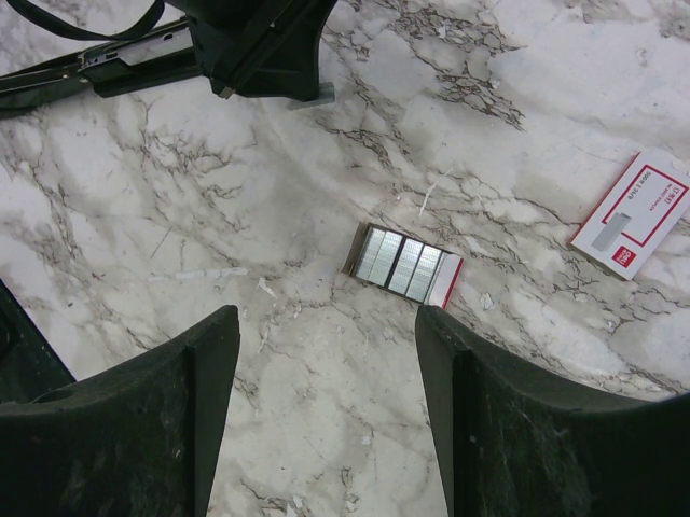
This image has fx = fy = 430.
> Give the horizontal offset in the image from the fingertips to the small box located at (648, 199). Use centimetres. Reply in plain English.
To line the gripper up with the small box located at (648, 199), it needs to move 18.5 centimetres to the right.
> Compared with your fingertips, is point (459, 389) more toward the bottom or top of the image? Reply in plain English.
Point (459, 389) is nearer the bottom of the image than the fingertips.
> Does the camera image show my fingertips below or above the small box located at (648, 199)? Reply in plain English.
The fingertips appear below the small box located at (648, 199) in the camera image.
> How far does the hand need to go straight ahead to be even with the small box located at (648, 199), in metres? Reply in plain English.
The axial distance from the jaws to the small box located at (648, 199) is 0.100 metres.
